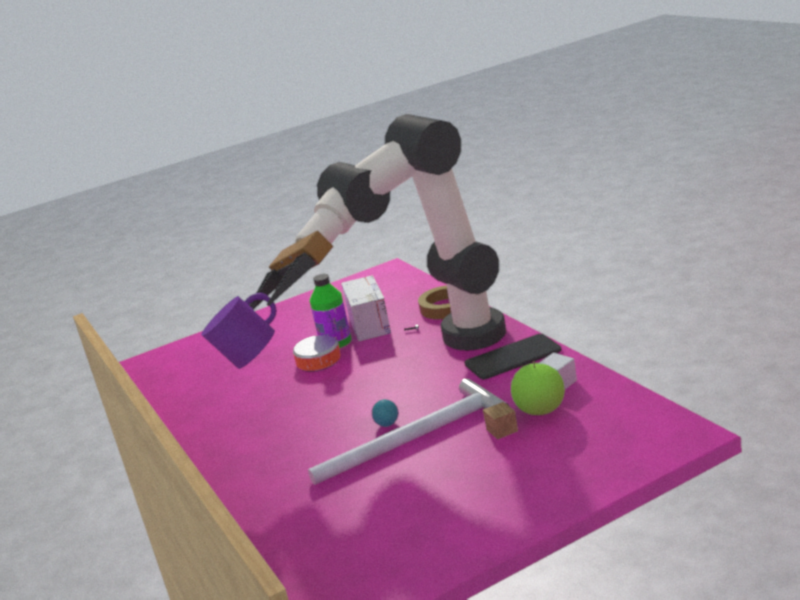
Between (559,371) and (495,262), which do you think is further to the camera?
(495,262)

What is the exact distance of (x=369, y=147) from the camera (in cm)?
561.1

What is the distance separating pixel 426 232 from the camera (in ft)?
13.909

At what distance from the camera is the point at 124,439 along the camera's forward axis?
1.932m

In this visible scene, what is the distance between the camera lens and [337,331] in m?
1.917

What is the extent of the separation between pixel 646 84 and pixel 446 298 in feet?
13.570

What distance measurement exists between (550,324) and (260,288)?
5.727ft

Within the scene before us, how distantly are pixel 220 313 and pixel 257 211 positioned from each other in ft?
11.125

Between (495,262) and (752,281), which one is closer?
(495,262)

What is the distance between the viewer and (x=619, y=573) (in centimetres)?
216.0

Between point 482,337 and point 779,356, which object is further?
point 779,356

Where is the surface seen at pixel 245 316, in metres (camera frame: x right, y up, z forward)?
(-0.235, -0.025, 1.547)

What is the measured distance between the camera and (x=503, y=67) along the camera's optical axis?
684.6 cm

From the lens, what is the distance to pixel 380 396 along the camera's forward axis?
173.2 centimetres

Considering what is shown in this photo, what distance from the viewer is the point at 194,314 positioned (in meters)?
3.881

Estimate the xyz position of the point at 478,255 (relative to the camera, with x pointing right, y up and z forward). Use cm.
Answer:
(13.6, 7.7, 176.7)

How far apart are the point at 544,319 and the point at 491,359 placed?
158.0cm
